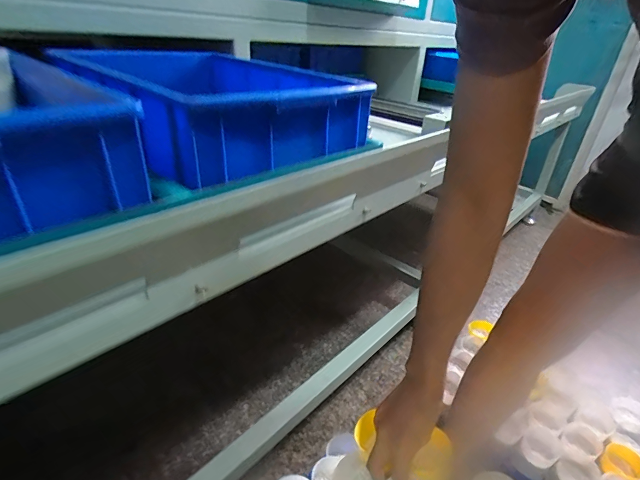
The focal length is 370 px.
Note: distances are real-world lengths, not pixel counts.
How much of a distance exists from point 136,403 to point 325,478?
0.550 meters

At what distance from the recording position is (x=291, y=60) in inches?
40.05

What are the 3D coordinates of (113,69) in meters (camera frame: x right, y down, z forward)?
(-0.318, -0.266, 0.602)

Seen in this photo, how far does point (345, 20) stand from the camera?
90.1cm

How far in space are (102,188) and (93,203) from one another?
15 millimetres

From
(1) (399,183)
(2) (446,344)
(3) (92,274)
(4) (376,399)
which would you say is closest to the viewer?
(3) (92,274)

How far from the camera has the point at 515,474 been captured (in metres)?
0.679

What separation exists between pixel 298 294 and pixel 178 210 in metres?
0.948

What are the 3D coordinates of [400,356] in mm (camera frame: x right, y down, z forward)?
(229, 328, 1015)

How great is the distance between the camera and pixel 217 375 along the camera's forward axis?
1.040 meters

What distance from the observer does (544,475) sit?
662 mm

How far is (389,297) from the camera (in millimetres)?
1246

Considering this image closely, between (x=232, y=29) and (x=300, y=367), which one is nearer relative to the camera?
(x=232, y=29)

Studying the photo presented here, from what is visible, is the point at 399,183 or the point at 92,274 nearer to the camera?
the point at 92,274

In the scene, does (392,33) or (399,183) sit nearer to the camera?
(399,183)

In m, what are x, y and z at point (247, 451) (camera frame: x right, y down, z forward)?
(-0.119, 0.356, 0.629)

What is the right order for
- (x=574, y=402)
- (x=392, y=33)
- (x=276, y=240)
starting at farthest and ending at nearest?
(x=392, y=33) > (x=574, y=402) > (x=276, y=240)

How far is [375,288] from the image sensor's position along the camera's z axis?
1357 mm

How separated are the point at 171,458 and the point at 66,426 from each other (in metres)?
0.225

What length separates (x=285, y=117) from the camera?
1.329 feet

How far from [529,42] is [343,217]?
0.327m

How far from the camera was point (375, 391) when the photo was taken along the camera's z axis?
91.2 centimetres

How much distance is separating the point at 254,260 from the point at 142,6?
49.0cm
